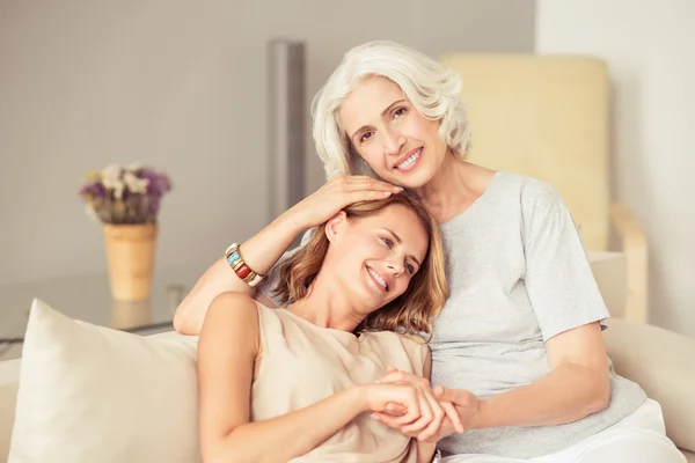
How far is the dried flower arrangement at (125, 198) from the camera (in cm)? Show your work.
Edges: (81, 187), (169, 191)
Actual size ≈ 16.9 cm
Size in the image = √((169 − 81)² + (191 − 187)²) = 88 px
Focal length ≈ 1660 px
Distance from the camera = focal length × actual size / size in the image = 1660 × 16.9 / 88 = 318.8 cm
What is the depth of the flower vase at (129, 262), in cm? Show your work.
Edges: (129, 224), (129, 301)
Actual size ≈ 14.9 cm
Size in the image = 301 − 224 = 77 px
Distance from the camera = focal length × actual size / size in the image = 1660 × 14.9 / 77 = 321.2 cm
